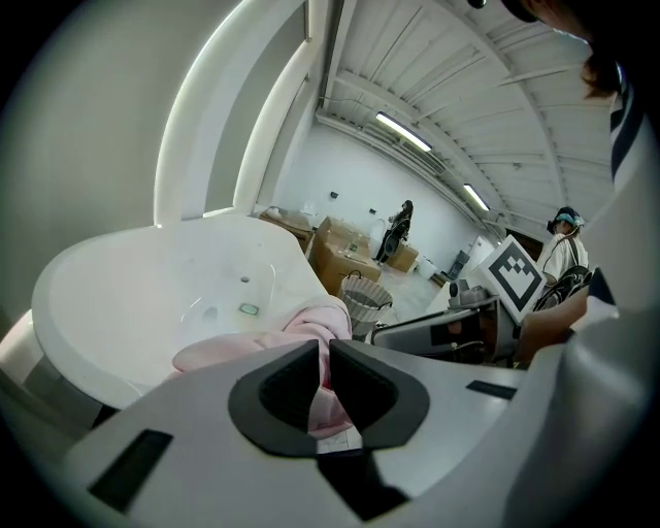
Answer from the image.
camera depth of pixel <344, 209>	3.73 m.
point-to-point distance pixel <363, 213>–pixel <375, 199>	0.49 m.
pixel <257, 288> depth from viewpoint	1.01 m.
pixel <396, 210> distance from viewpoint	3.79 m.
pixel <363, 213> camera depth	3.80 m.
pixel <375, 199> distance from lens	3.66 m.
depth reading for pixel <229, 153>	0.97 m.
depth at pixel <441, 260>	4.50 m.
